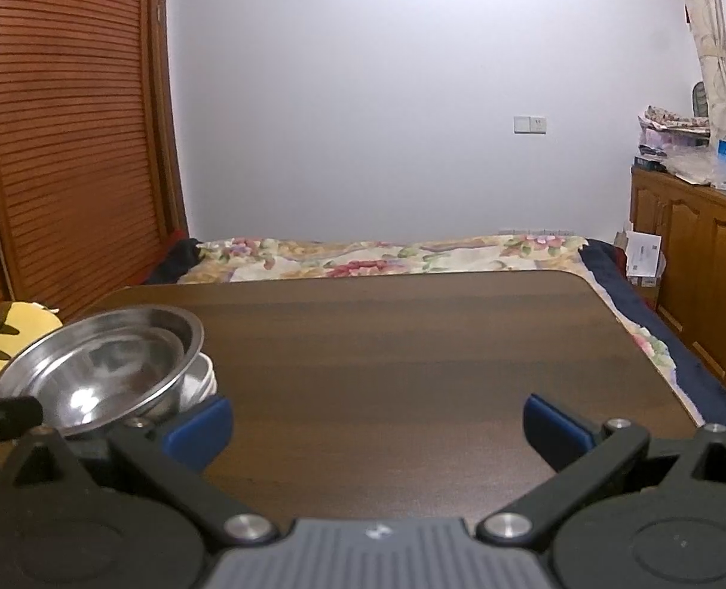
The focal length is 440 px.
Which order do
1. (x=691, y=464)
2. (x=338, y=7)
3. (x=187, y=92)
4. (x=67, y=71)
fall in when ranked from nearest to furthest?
(x=691, y=464) → (x=67, y=71) → (x=338, y=7) → (x=187, y=92)

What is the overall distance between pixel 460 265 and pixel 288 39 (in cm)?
154.7

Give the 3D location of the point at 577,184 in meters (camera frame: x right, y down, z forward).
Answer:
(1.087, -0.563, 2.023)

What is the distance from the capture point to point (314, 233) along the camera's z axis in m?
2.349

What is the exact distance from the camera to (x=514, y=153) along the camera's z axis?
203.2cm

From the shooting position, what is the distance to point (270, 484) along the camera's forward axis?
24.5 cm

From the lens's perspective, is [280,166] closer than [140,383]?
No

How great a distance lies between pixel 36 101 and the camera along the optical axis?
0.793 m

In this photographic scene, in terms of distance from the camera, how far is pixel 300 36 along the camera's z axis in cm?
197.3

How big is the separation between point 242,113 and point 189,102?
13.58 inches

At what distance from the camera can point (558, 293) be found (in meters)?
0.463

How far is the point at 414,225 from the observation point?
2247 millimetres

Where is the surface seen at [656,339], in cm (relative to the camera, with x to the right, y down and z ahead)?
(65.7, 10.1, 83.3)

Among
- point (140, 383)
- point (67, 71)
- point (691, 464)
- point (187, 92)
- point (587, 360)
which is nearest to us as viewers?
point (691, 464)

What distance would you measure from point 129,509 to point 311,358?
33.2cm

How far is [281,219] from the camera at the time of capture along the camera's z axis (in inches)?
92.61

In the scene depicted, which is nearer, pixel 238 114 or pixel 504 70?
pixel 504 70

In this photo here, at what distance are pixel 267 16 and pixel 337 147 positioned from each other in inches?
32.66

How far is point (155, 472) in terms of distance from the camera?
0.067 m

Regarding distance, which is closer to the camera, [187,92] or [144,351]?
[144,351]

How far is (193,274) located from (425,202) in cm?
127.6

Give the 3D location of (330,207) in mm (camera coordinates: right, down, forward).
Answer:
(-173, -451, 2285)

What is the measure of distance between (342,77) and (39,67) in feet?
5.020
